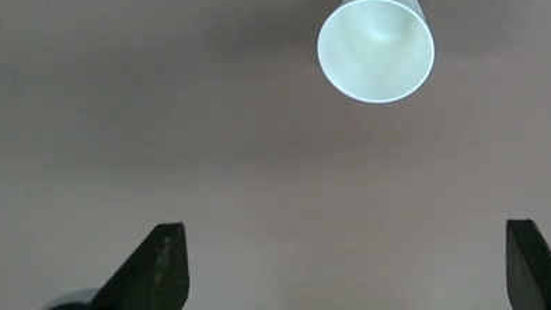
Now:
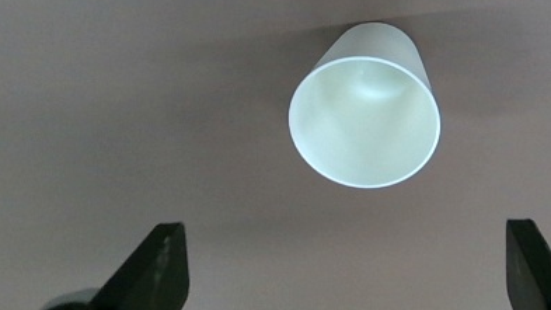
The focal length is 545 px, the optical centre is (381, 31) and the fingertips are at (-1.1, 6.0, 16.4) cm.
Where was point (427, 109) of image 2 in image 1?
[425, 41]
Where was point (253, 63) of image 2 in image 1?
[283, 11]
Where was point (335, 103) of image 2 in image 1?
[352, 38]
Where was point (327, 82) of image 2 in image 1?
[347, 19]
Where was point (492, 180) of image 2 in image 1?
[477, 108]
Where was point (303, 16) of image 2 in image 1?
out of view
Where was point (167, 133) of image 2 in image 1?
[209, 69]
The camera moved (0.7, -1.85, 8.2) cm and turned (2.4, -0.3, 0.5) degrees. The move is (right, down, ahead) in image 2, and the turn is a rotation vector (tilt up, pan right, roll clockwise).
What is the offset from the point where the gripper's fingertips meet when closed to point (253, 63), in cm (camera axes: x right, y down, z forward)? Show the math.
Match in image 1: (283, 11)
Lens distortion: small
Corrected for the turn = (283, 11) rotated by (-2.4, 0.3, -0.5) degrees = (286, 35)
Parallax in x = 286 - 253 = 33 px
Pixels from centre = 286 - 381 = -95 px
Depth = (focal length · move right - pixels from centre · move ahead) / parallax = (545 · 0.7 - (-95) · 8.2) / 33 = (381.5 - (-779)) / 33 = 1160.5 / 33 = 35.2 cm
Right of the camera = (x - centre x) · depth / focal length = (253 - 381) · 35.2 / 545 = -8.3 cm
Down from the camera = (y - centre y) · depth / focal length = (63 - 31) · 35.2 / 545 = 2.1 cm
From the fingertips = (right, down, depth) - fingertips = (-8.3, 2.1, 35.2) - (-1.1, 6.0, 16.4) = (-7.2, -3.9, 18.8) cm
Between the fingers? no
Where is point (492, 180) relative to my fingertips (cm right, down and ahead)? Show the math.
Match in image 1: (477, 108)
Lens distortion: small
Corrected for the turn = (477, 108) rotated by (-2.4, 0.3, -0.5) degrees = (481, 131)
Parallax in y = 131 - 180 = -49 px
Pixels from centre = 131 - 31 = 100 px
Depth = (focal length · move down - pixels from centre · move ahead) / parallax = (545 · (-1.85) - 100 · 8.2) / (-49) = (-1008.25 - 820) / (-49) = -1828.25 / (-49) = 37.3 cm
Right of the camera = (x - centre x) · depth / focal length = (492 - 381) · 37.3 / 545 = 7.6 cm
Down from the camera = (y - centre y) · depth / focal length = (180 - 31) · 37.3 / 545 = 10.2 cm
From the fingertips = (right, down, depth) - fingertips = (7.6, 10.2, 37.3) - (-1.1, 6.0, 16.4) = (8.7, 4.2, 20.9) cm
Between the fingers? no
